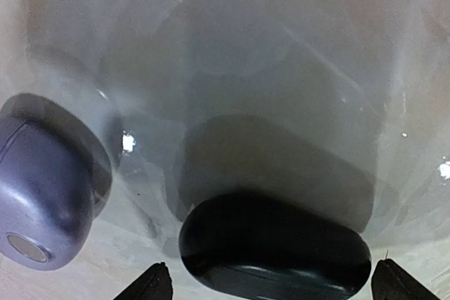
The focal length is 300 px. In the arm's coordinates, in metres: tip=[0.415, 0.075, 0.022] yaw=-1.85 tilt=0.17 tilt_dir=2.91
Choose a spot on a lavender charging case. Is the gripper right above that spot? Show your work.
Lavender charging case: at (41, 188)
Spot straight below the gripper: (272, 280)
Offset right in the image ≈ -0.057 m
Offset up in the image ≈ 0.052 m
Image right, in the arm's axes = (cos(yaw), sin(yaw)) = (cos(-1.85), sin(-1.85)) = (-0.276, -0.961)
Image up, in the arm's axes = (-sin(yaw), cos(yaw)) = (0.961, -0.276)
Move = offset right · image right + offset up · image up = -0.057 · (-0.276, -0.961) + 0.052 · (0.961, -0.276) = (0.066, 0.040) m
Target = tip + move = (0.415, 0.075) + (0.066, 0.040) = (0.481, 0.115) m
Distance to move = √(0.066² + 0.040²) = 0.077 m
Lined up (within 0.02 m)? 0.077 ≥ 0.02, so no
